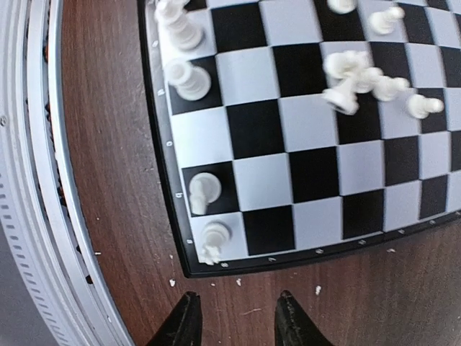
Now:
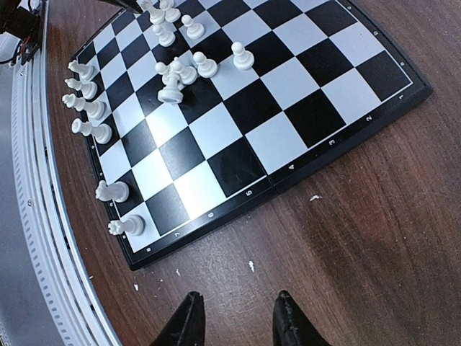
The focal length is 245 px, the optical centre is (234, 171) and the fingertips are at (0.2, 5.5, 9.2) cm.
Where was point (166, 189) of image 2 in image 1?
[279, 208]
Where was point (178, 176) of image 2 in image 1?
[302, 200]
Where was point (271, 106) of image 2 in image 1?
[415, 170]
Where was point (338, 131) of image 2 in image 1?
[439, 216]
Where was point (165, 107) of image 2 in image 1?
[315, 104]
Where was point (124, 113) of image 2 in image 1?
[242, 71]
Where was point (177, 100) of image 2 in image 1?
[346, 111]
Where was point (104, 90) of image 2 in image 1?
[208, 8]
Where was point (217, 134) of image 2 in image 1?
[362, 173]
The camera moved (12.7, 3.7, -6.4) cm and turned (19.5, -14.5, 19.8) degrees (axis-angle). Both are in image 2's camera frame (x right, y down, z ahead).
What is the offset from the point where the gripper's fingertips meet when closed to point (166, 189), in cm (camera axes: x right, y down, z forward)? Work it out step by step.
Same point in image 1: (279, 208)
Lens distortion: small
Without the rotation = (279, 208) rotated by (-19.5, 14.5, -19.8) degrees = (385, 274)
Parallax in x = 385 − 166 = 219 px
Pixels from centre = 385 − 234 = 151 px
Depth = (focal length × move right − pixels from centre × move ahead) / parallax = (245 × 12.7 − 151 × (-6.4)) / 219 = (3111.5 − (-966.4)) / 219 = 4077.9 / 219 = 18.6 cm
Right of the camera = (x − centre x) × depth / focal length = (166 − 234) × 18.6 / 245 = -5.2 cm
Down from the camera = (y − centre y) × depth / focal length = (189 − 171) × 18.6 / 245 = 1.4 cm
Offset = (right, down, depth) − fingertips = (-5.2, 1.4, 18.6) − (0.2, 5.5, 9.2) = (-5.4, -4.1, 9.4) cm
Between the fingers? no
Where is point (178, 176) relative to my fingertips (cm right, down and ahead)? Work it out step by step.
Same point in image 1: (302, 200)
Lens distortion: small
Without the rotation = (302, 200) rotated by (-19.5, 14.5, -19.8) degrees = (409, 256)
Parallax in x = 409 − 178 = 231 px
Pixels from centre = 409 − 234 = 175 px
Depth = (focal length × move right − pixels from centre × move ahead) / parallax = (245 × 12.7 − 175 × (-6.4)) / 231 = (3111.5 − (-1120)) / 231 = 4231.5 / 231 = 18.3 cm
Right of the camera = (x − centre x) × depth / focal length = (178 − 234) × 18.3 / 245 = -4.2 cm
Down from the camera = (y − centre y) × depth / focal length = (176 − 171) × 18.3 / 245 = 0.4 cm
Offset = (right, down, depth) − fingertips = (-4.2, 0.4, 18.3) − (0.2, 5.5, 9.2) = (-4.4, -5.1, 9.1) cm
Between the fingers? no
